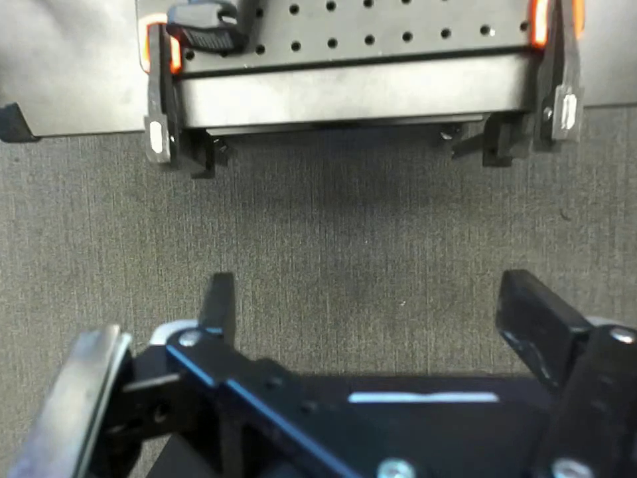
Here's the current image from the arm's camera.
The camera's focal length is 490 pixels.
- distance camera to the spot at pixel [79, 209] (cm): 116.1
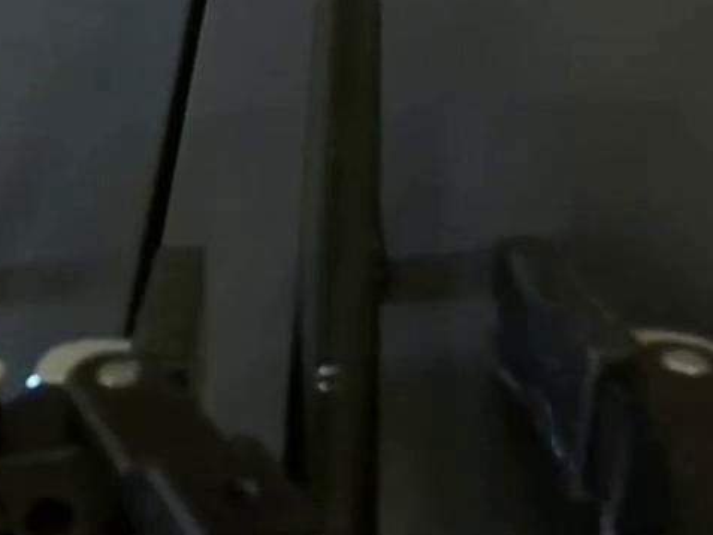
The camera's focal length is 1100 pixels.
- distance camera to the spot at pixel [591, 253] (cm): 19.1
